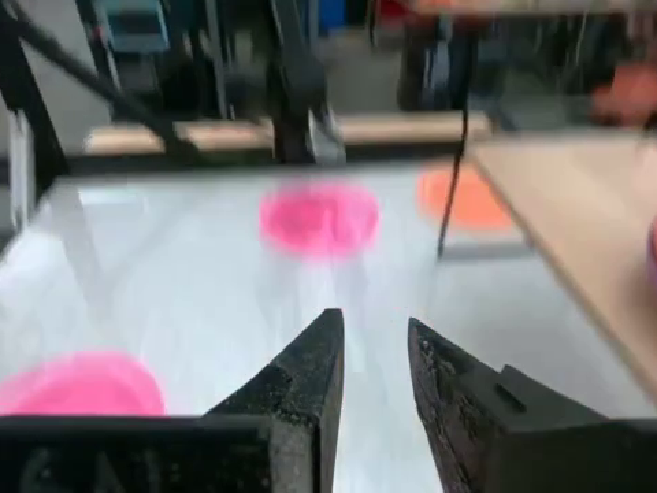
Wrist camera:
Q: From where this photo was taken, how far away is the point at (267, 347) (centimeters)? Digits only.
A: 41.5
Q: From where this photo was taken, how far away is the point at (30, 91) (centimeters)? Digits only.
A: 56.2
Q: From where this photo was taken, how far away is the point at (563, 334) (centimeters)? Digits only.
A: 43.4
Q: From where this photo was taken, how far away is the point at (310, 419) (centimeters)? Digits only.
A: 6.0
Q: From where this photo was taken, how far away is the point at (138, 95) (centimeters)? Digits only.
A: 257.1
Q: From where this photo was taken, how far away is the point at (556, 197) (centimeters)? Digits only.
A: 35.9
